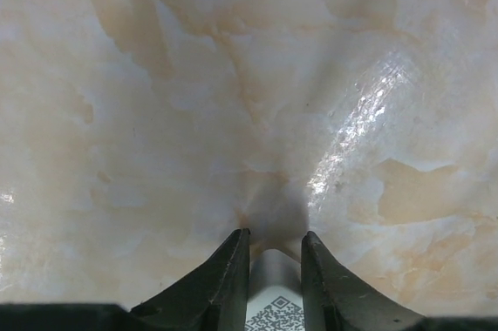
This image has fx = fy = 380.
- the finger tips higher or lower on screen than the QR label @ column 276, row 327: higher
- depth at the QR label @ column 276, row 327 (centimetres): 14.6
